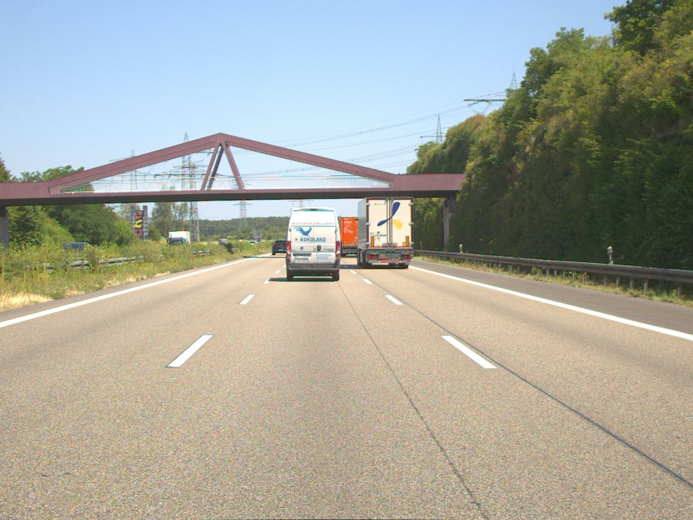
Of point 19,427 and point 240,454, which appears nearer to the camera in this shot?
point 240,454

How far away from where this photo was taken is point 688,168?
51891mm

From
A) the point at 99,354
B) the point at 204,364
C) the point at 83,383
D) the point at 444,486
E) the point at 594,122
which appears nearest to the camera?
the point at 444,486

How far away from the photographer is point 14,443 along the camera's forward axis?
10.8m

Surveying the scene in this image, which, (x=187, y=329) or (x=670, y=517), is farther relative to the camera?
(x=187, y=329)

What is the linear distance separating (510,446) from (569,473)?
1.10 metres

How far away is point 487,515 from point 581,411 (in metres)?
5.33

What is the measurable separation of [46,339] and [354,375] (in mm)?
6817

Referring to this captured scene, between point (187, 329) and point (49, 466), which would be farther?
point (187, 329)

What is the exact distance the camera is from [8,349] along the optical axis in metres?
20.0

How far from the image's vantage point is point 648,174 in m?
56.8

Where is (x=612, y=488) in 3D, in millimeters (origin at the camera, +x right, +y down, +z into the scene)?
(1662, 1420, 9303)

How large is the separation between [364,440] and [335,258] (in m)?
42.9

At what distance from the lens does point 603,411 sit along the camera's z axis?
1335 centimetres

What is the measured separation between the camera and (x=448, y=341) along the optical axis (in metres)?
22.1

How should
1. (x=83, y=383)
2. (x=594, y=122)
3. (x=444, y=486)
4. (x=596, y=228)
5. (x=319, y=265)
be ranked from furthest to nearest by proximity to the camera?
(x=594, y=122), (x=596, y=228), (x=319, y=265), (x=83, y=383), (x=444, y=486)

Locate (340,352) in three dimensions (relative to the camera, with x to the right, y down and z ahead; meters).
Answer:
(-0.09, 1.22, 19.67)

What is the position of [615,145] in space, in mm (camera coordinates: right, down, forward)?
(11617, -4889, 64157)

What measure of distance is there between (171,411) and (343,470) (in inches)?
136

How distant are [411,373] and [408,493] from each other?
7.96m

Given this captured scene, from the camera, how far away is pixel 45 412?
12.9 meters

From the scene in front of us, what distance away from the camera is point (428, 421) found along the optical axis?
12.5 m

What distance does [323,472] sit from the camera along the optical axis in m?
9.74
